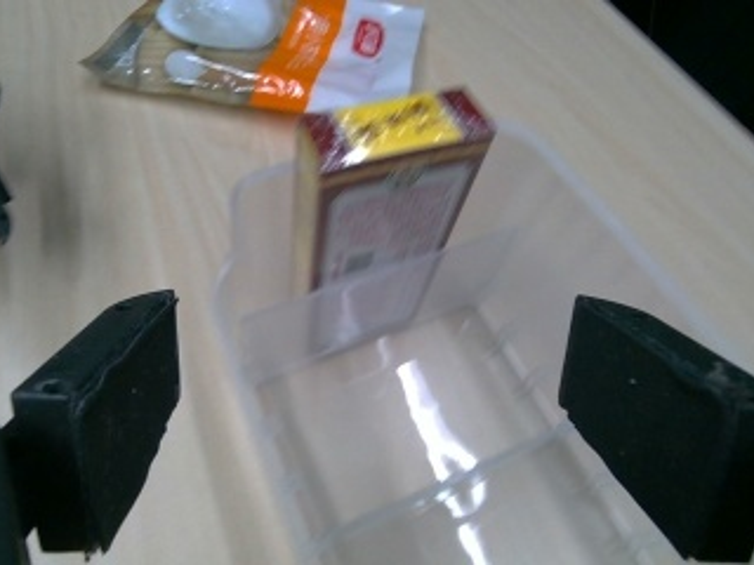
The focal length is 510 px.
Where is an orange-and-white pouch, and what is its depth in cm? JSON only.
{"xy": [335, 64], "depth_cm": 35.0}
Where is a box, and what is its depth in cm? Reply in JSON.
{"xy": [392, 151], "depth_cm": 15.1}
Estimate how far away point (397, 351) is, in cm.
25.6
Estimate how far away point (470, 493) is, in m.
0.222
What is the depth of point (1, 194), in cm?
22.6
